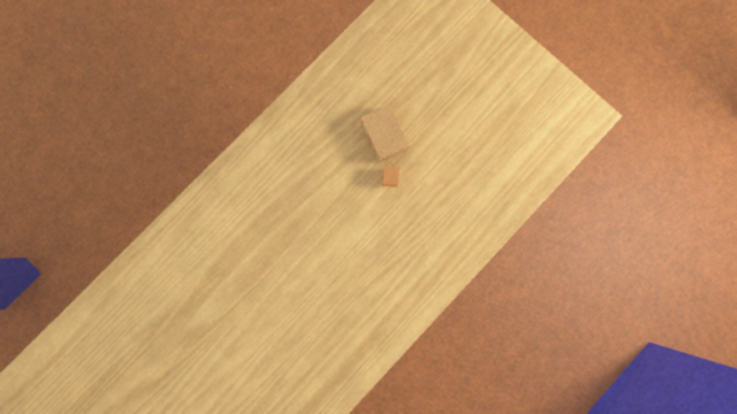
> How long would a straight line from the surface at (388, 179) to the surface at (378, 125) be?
12.8 centimetres
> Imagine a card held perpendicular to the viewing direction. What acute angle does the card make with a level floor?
6°
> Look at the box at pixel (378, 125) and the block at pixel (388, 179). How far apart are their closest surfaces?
1.8 centimetres
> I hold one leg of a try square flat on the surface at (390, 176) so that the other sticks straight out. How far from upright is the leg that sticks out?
0°
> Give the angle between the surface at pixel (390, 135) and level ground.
0°
